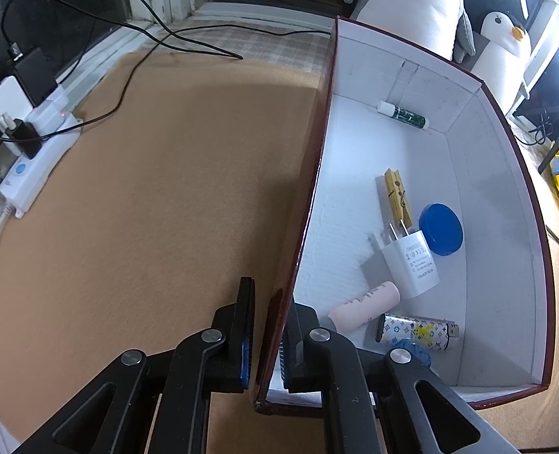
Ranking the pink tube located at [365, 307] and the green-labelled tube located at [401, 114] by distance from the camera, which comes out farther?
The green-labelled tube.
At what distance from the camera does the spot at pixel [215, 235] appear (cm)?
Roughly 19.9 cm.
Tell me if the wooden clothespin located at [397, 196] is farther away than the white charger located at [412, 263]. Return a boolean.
True
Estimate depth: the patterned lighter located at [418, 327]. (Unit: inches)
Roughly 6.8 in.
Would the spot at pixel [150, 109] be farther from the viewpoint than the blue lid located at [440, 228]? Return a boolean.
True
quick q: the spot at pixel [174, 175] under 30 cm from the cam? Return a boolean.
True
